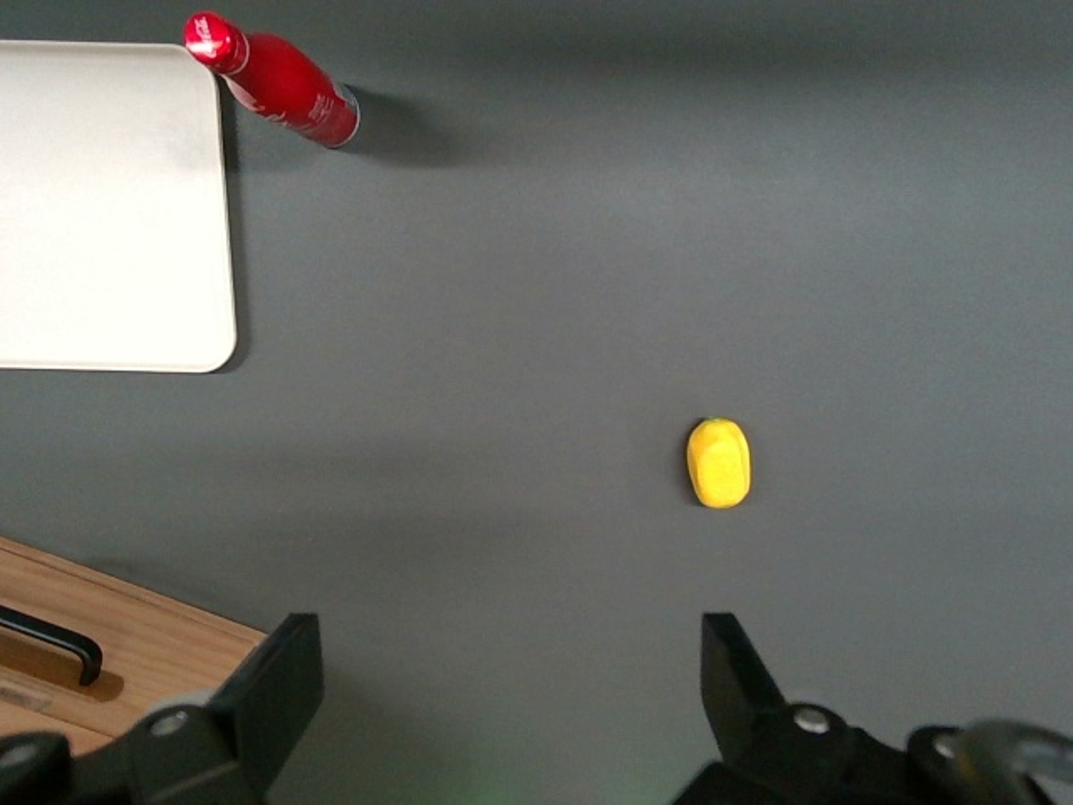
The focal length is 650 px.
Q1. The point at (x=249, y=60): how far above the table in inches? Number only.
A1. 6.2

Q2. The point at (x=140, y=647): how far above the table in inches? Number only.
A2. 2.9

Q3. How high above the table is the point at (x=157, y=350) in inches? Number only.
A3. 0.0

